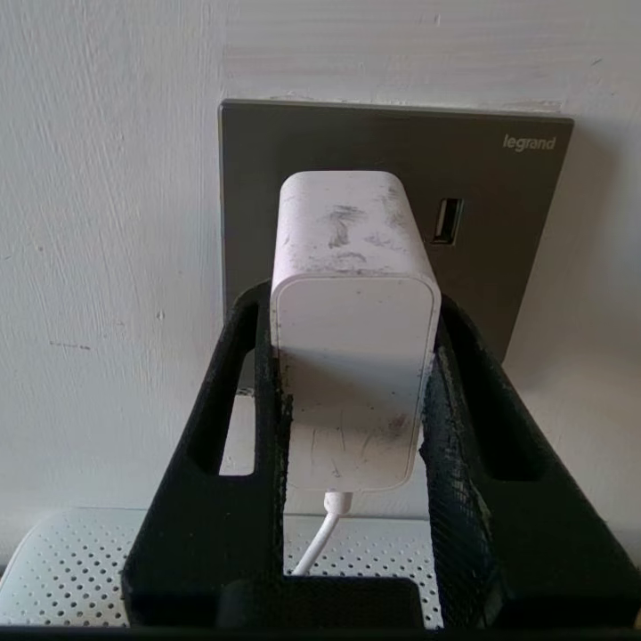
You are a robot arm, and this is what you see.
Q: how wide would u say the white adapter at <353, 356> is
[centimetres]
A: 3.0
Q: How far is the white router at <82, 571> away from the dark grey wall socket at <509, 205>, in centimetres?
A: 18.7
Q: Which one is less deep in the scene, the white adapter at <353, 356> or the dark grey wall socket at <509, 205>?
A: white adapter
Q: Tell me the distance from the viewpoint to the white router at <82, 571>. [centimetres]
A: 20.8
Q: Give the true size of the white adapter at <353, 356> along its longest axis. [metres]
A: 0.071
